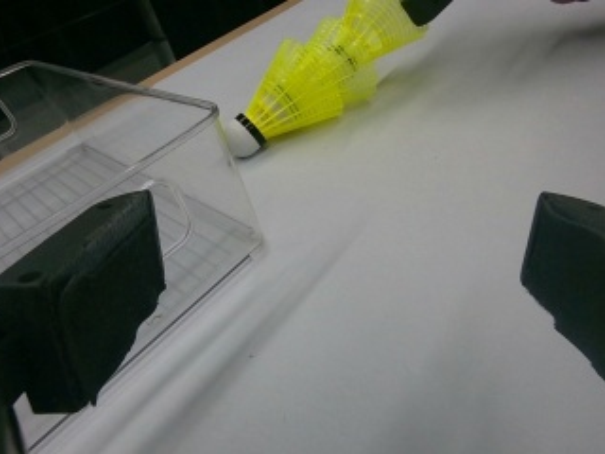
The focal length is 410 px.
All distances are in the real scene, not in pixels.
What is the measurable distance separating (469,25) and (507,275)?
318 mm

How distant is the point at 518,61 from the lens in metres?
0.315

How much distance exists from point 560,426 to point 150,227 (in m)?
0.135

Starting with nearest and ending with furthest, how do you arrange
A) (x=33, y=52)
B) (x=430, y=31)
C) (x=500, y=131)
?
(x=500, y=131)
(x=430, y=31)
(x=33, y=52)

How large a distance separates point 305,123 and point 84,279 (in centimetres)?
24.2

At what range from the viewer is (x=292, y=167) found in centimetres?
27.2

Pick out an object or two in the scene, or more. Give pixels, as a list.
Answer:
- clear tray (225, 171)

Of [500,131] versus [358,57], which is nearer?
[500,131]

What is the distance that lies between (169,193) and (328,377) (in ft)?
0.307

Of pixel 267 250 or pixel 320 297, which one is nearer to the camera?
pixel 320 297

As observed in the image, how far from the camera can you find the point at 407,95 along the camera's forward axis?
1.021 ft

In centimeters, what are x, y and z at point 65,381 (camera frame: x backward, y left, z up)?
(-6.8, 3.9, -2.5)

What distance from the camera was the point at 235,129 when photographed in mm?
284

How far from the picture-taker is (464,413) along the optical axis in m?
0.136

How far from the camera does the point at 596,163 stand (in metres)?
0.210

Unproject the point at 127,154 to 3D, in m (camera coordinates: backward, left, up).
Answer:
(-0.290, 0.122, 0.051)

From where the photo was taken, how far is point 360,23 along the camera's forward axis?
0.286m

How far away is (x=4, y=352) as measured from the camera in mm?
63
